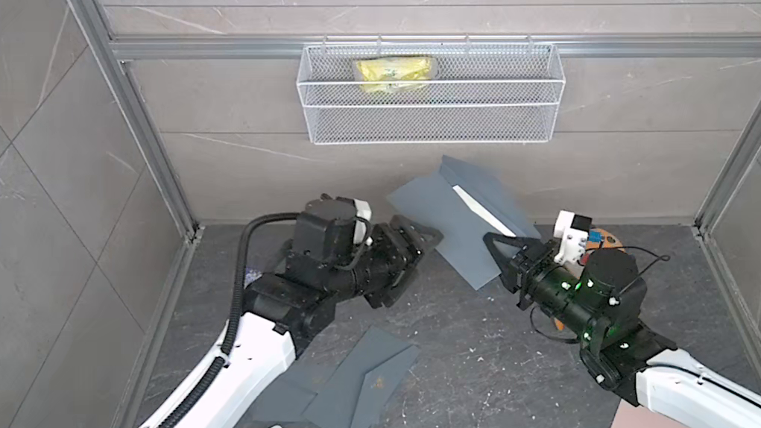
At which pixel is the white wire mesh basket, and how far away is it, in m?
(484, 100), 0.899 m
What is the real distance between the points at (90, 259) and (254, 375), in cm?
60.2
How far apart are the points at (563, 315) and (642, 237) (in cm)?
62.9
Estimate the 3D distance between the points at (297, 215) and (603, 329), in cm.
36.4
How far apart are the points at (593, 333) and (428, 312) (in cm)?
47.4
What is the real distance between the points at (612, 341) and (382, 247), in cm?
30.2
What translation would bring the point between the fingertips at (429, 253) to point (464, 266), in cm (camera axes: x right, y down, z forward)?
4.8, 1.9, -1.5
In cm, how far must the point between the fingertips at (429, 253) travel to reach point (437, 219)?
6.1
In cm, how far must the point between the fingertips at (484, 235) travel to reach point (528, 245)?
6.8
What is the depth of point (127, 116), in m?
1.019
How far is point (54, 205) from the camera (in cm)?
83.1
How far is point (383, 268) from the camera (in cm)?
66.2
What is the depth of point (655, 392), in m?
0.582
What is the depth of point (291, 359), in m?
0.542
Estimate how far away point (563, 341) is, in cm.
69.5
